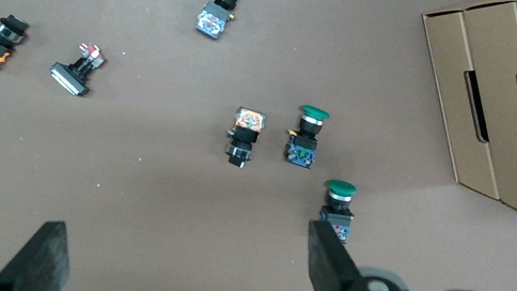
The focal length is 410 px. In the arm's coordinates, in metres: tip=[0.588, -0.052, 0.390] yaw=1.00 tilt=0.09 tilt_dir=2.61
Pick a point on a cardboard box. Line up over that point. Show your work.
Cardboard box: at (501, 40)
Where the gripper would land: (205, 120)
Offset right in the image: about 0.311 m
Offset up in the image: about 0.094 m
Image right, in the arm's axes = (cos(yaw), sin(yaw)) = (cos(1.00), sin(1.00)) = (0.540, 0.841)
Image up, in the arm's axes = (-sin(yaw), cos(yaw)) = (-0.841, 0.540)
Move = offset right * image right + offset up * image up = 0.311 * (0.540, 0.841) + 0.094 * (-0.841, 0.540) = (0.089, 0.312) m
Goal = tip + move = (0.588, -0.052) + (0.089, 0.312) = (0.677, 0.260) m
Length of the move = sqrt(0.089^2 + 0.312^2) = 0.324 m
Lined up already (within 0.02 m)? 0.324 >= 0.02, so no
